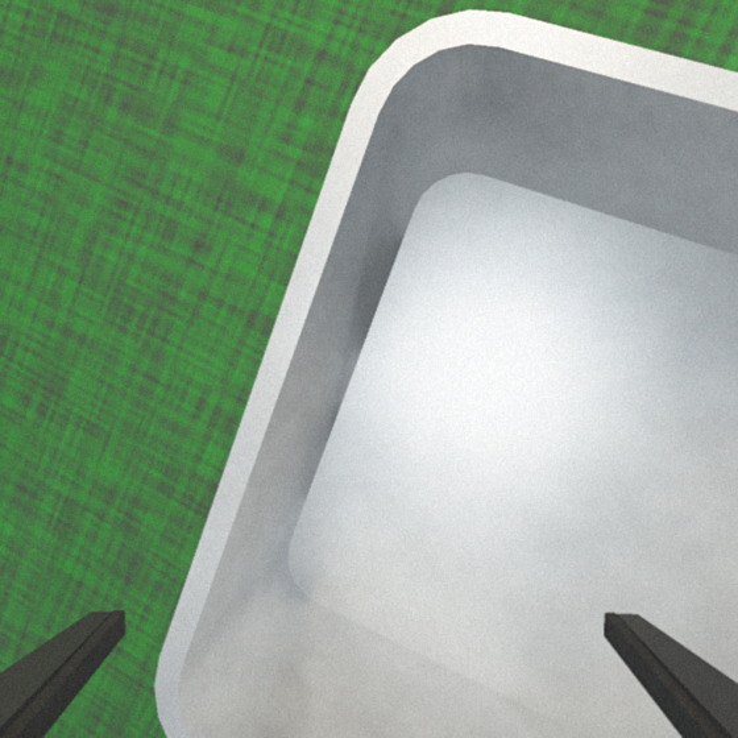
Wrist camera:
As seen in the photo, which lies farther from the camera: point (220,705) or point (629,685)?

point (629,685)

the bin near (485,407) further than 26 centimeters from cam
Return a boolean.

False

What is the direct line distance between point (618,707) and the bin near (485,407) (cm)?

12.5

